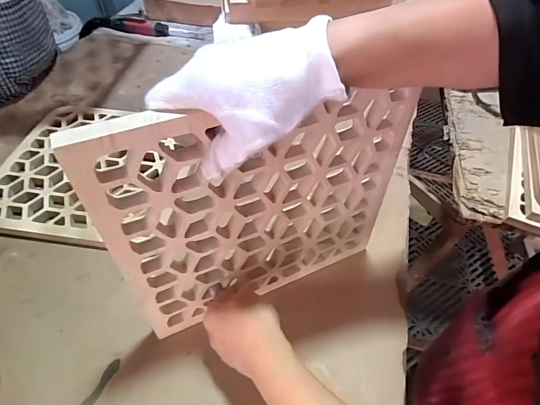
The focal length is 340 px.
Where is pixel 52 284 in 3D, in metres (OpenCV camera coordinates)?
(-0.285, 0.108, 0.450)

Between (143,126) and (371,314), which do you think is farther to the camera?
(371,314)

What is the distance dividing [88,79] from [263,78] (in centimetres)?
68.7

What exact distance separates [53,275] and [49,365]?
121 mm

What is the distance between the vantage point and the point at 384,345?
0.405 meters

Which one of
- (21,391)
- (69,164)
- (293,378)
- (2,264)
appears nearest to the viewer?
(69,164)

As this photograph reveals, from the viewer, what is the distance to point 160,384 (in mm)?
375

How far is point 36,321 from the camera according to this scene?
41.5 centimetres

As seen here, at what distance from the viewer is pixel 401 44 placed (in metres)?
0.217

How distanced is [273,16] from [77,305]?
1.722ft

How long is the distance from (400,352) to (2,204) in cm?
58.4

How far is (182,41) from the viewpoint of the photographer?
0.876 meters

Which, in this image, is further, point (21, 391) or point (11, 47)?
point (11, 47)

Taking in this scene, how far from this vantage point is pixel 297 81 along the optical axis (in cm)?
20.6

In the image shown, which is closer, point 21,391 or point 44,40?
point 21,391

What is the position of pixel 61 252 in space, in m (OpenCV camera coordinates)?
(-0.292, 0.071, 0.483)

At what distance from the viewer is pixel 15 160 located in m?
0.563

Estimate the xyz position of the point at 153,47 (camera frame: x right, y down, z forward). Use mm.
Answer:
(-288, -380, 846)

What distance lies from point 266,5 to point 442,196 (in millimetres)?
1333

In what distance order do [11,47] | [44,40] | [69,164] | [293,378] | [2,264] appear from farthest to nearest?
[44,40]
[11,47]
[2,264]
[293,378]
[69,164]

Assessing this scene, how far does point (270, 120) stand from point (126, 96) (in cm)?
59.8

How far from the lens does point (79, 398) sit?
14.38 inches

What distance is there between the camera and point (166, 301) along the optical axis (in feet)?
1.185
